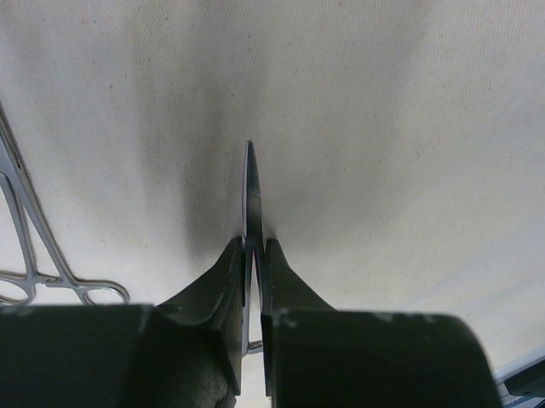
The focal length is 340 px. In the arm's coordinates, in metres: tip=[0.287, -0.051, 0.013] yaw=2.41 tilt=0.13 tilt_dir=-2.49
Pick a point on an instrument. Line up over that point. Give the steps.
Instrument: pixel (15, 184)
Going straight down, the gripper lands at: (259, 246)
Gap right in the picture ~ -0.087 m
Gap up in the picture ~ 0.039 m
Picture right, in the arm's axes = (cos(yaw), sin(yaw)) = (cos(2.41), sin(2.41)) = (-0.744, 0.668)
Picture up, in the arm's axes = (-sin(yaw), cos(yaw)) = (-0.668, -0.744)
Move = gap right * picture right + gap up * picture up = -0.087 * (-0.744, 0.668) + 0.039 * (-0.668, -0.744) = (0.039, -0.087) m
Target = tip + move = (0.287, -0.051) + (0.039, -0.087) = (0.326, -0.138) m
Length of the move = sqrt(0.039**2 + (-0.087)**2) = 0.095 m
Lined up already (within 0.02 m)? 0.095 >= 0.02, so no
